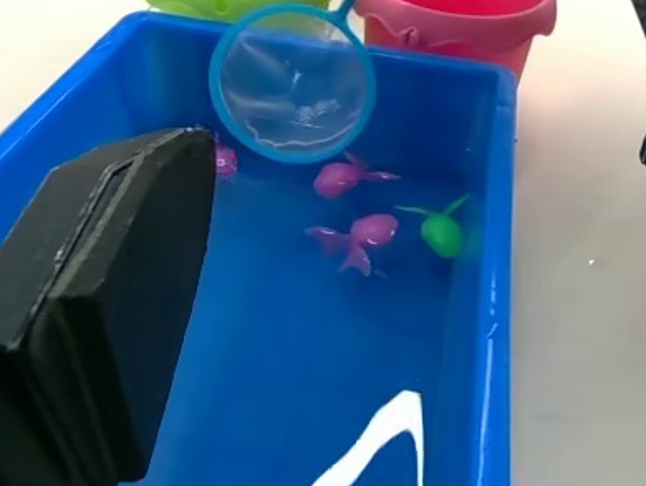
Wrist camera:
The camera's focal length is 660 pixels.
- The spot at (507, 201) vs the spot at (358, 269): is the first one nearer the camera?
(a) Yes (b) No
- a
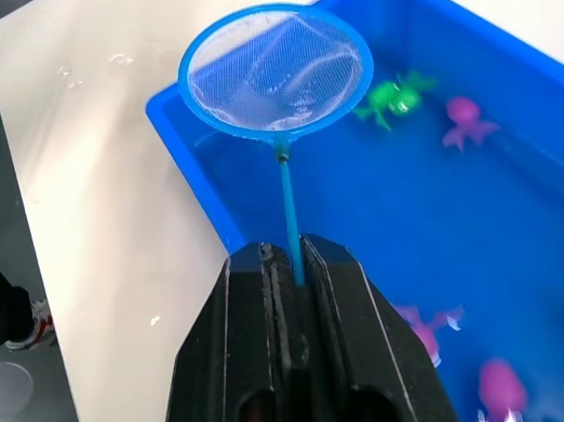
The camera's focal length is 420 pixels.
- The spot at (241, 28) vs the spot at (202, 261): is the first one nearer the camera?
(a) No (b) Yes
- b
